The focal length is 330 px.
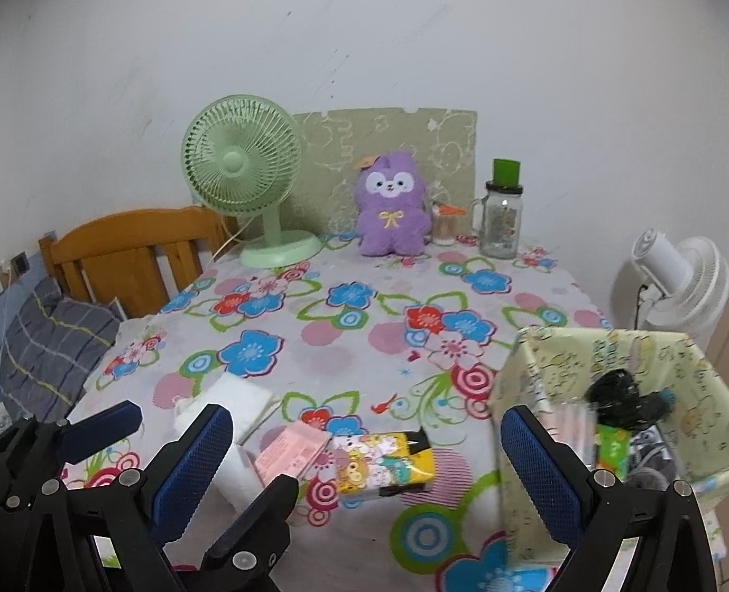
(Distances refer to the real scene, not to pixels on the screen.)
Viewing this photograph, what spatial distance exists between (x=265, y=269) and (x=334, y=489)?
44.8 cm

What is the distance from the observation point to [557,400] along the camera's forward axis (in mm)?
235

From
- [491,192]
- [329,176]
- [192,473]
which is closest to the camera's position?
[192,473]

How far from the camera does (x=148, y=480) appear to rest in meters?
0.061

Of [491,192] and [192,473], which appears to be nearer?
[192,473]

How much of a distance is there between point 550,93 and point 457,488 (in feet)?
2.435

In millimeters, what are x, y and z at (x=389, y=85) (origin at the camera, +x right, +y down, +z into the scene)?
(51, -436, 571)

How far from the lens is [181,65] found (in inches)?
21.74

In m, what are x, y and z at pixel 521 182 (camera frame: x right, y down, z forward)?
(0.344, -0.256, 0.630)

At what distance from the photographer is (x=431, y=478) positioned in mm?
199

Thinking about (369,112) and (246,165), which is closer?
(246,165)

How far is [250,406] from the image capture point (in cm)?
27.1

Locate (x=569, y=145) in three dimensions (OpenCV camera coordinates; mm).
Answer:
(454, -346, 567)

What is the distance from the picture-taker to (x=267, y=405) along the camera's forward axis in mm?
283

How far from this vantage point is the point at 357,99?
59.2 cm

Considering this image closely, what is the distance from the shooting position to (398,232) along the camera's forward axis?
58.0 cm

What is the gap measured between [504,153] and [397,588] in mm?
732

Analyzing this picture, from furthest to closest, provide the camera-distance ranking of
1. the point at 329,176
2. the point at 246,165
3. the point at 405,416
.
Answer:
the point at 329,176 > the point at 246,165 > the point at 405,416

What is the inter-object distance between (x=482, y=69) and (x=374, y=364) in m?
0.623

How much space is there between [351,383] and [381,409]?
0.046m

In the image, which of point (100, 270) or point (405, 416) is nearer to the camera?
point (405, 416)

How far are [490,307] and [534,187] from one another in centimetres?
38.7

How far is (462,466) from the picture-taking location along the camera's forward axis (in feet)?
0.731
